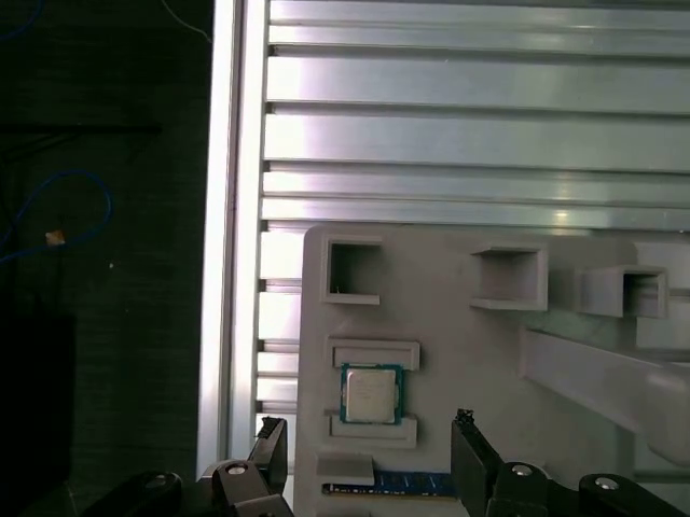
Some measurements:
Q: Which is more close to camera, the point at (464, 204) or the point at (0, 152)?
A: point at (464, 204)
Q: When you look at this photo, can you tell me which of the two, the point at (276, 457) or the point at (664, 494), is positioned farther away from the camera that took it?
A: point at (664, 494)
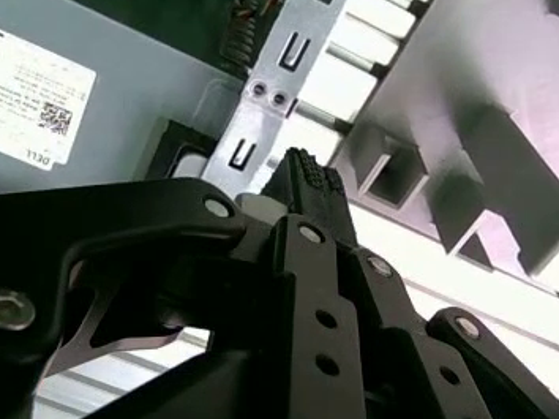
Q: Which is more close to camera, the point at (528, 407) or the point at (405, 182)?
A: point at (528, 407)
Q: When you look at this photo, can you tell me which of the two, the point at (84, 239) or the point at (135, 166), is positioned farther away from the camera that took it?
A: point at (135, 166)
